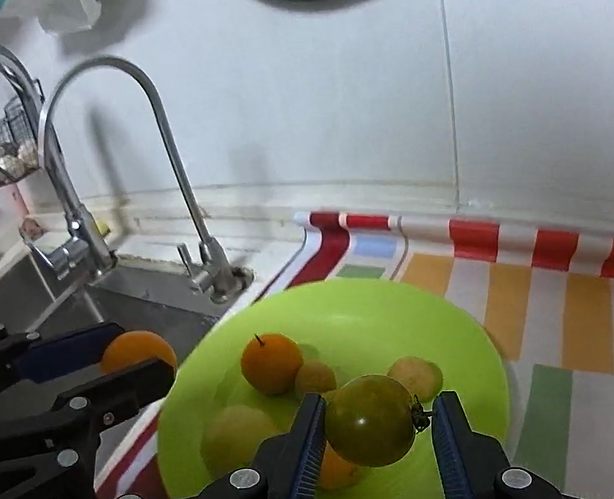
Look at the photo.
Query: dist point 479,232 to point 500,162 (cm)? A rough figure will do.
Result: I get 6 cm.
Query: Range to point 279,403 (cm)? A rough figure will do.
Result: Maybe 25 cm.
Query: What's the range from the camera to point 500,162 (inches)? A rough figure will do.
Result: Point 500,162 sits about 12 in away.
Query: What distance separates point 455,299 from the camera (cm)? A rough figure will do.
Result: I'd say 29 cm.
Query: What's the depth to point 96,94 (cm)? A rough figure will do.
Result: About 50 cm from the camera.
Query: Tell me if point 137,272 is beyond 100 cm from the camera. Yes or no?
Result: no
